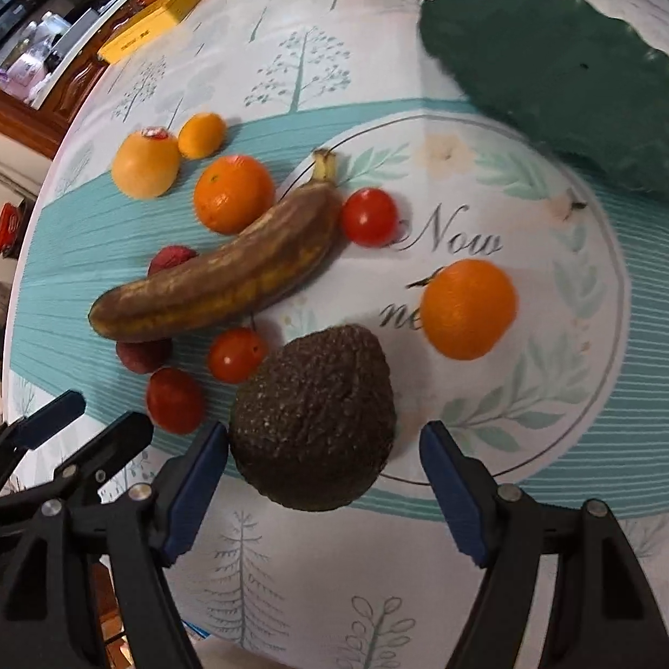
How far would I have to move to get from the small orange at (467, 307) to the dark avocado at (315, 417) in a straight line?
Looks like 64 millimeters.
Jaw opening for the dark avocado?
Just about 60 millimeters.
